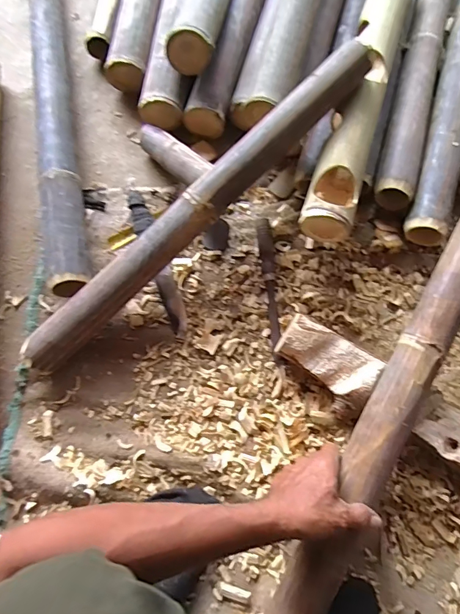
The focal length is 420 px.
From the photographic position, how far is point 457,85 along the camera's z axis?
2.318ft

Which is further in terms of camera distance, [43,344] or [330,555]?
[43,344]

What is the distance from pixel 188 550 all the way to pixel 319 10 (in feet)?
2.846

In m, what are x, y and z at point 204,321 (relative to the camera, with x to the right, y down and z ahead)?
(-0.038, 0.021, 0.648)

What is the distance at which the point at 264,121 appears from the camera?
59.3cm

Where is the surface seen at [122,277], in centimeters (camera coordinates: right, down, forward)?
(-15.0, -4.2, 58.6)

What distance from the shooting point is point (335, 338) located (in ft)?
1.923

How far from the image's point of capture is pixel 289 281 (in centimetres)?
66.3

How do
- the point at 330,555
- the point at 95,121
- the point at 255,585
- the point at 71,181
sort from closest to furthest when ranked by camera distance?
the point at 330,555 → the point at 255,585 → the point at 71,181 → the point at 95,121

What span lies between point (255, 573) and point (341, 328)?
1.156ft

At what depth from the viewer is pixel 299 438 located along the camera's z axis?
1.939ft

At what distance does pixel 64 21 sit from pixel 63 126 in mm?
318

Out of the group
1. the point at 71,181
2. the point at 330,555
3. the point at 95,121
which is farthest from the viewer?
the point at 95,121

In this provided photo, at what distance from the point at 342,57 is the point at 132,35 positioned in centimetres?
39.5

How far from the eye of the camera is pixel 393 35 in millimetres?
676

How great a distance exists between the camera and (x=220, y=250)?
26.98 inches

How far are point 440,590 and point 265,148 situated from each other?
62.7 cm

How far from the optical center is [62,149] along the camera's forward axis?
66.9 cm

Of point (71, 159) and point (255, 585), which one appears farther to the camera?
point (71, 159)

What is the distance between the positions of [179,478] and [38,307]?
0.332 metres

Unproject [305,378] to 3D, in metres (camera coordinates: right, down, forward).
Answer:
(0.111, 0.105, 0.617)

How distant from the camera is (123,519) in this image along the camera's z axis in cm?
36.5

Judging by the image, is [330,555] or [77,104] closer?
[330,555]
